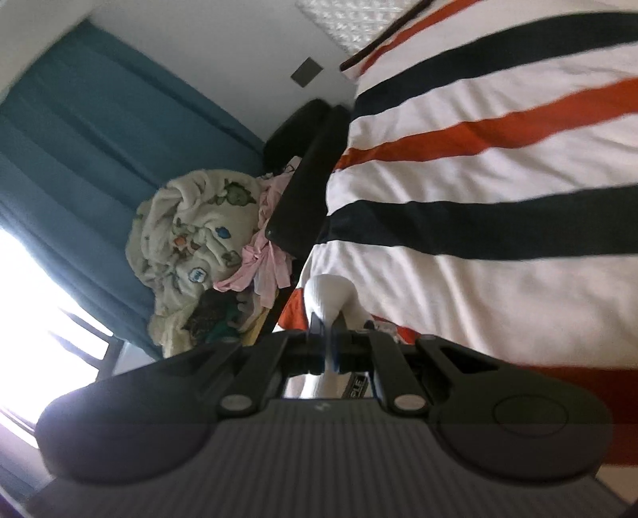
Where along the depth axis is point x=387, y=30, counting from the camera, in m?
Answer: 0.686m.
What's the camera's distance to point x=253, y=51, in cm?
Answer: 106.4cm.
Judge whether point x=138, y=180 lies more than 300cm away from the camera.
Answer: No.
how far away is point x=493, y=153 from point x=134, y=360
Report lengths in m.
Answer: 1.694m.
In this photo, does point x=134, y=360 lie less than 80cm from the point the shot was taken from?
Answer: No.
